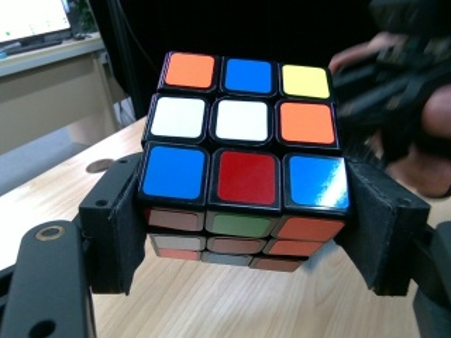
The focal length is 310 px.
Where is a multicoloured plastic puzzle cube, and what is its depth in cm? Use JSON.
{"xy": [244, 193], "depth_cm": 8.4}
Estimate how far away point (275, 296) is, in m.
0.258
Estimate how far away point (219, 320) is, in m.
0.245
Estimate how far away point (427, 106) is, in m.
0.159
